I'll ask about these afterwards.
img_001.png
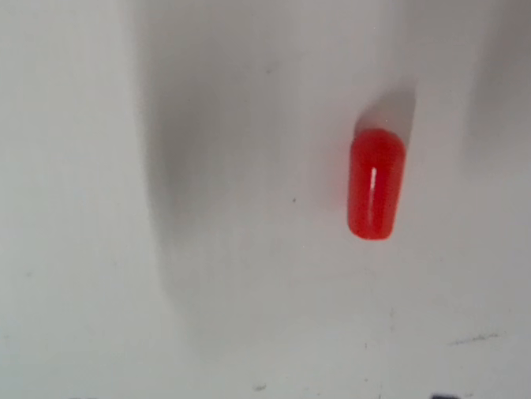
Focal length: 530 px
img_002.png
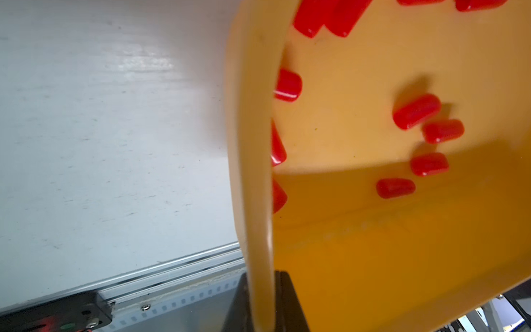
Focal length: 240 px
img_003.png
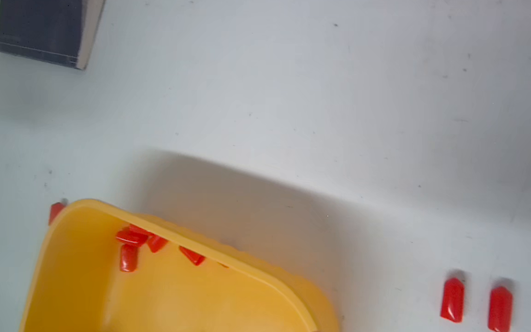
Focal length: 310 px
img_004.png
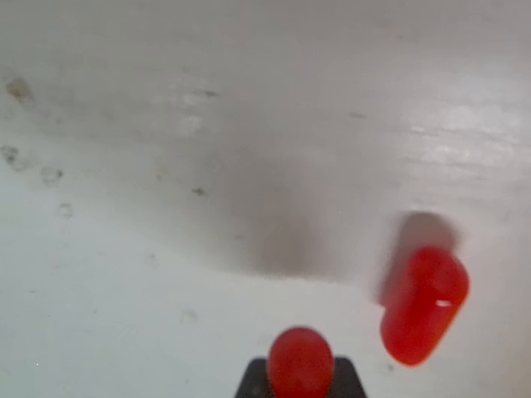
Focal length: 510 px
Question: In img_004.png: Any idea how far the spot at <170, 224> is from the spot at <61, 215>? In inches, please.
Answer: About 0.9 inches.

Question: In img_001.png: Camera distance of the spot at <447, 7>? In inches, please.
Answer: About 4.1 inches.

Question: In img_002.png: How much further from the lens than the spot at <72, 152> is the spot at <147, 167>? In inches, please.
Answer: About 0.9 inches.

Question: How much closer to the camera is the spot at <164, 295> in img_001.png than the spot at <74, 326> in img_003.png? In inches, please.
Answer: 6.2 inches.

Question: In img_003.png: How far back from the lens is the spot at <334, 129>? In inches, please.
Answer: About 9.2 inches.

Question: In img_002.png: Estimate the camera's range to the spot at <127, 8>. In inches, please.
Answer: About 3.3 inches.

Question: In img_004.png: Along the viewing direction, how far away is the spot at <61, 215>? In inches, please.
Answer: About 4.2 inches.

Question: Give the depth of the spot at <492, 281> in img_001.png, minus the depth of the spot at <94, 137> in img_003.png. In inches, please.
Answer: -8.3 inches.

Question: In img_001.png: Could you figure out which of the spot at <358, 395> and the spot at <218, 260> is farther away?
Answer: The spot at <358, 395>.

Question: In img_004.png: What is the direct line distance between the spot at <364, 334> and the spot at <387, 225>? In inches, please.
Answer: About 1.2 inches.

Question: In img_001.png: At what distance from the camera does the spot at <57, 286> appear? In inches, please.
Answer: About 4.8 inches.

